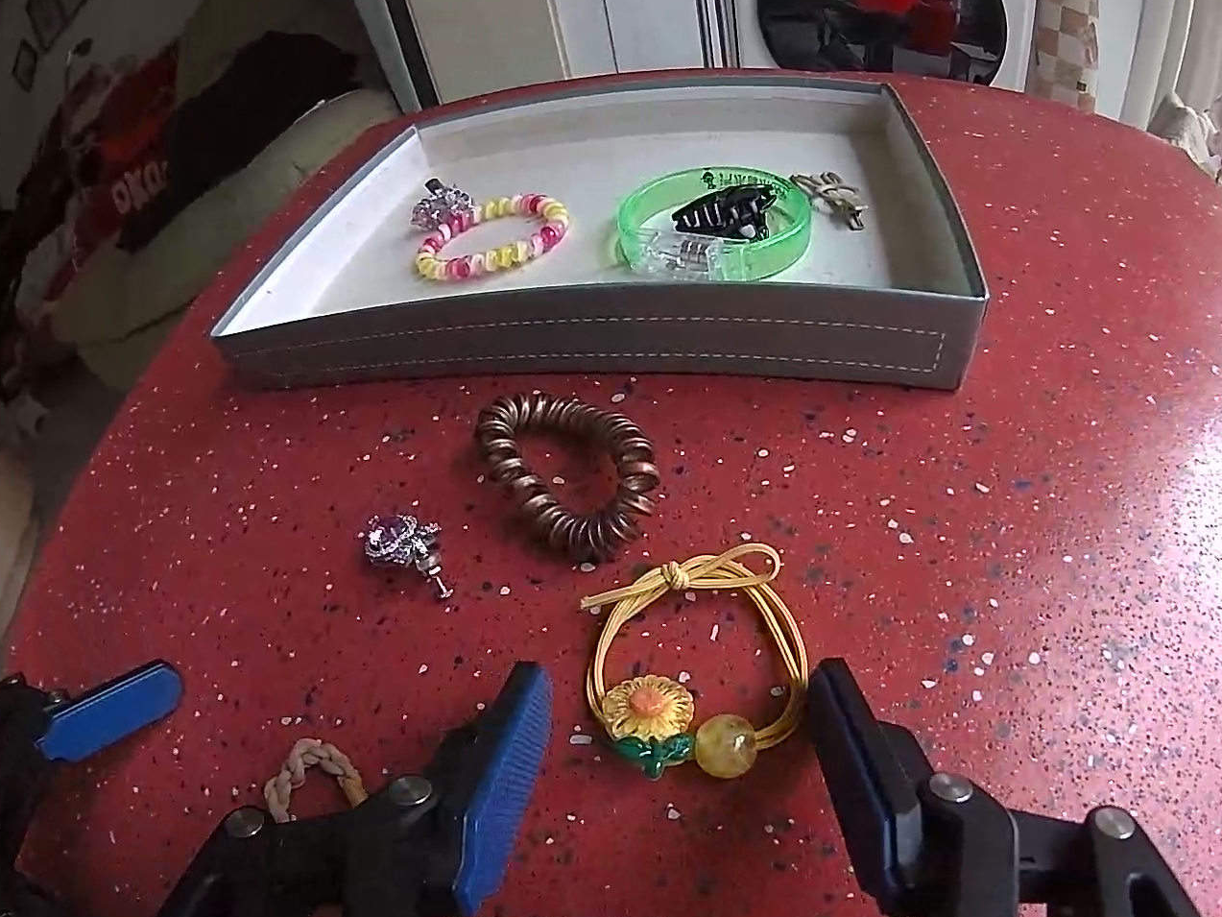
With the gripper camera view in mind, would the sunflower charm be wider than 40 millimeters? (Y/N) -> N
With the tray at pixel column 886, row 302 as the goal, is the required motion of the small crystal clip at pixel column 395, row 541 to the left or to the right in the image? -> right
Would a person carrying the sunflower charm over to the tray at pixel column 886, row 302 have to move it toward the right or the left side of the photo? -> right
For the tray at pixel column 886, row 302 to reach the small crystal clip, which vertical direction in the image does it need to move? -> down
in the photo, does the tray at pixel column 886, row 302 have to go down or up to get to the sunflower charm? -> down
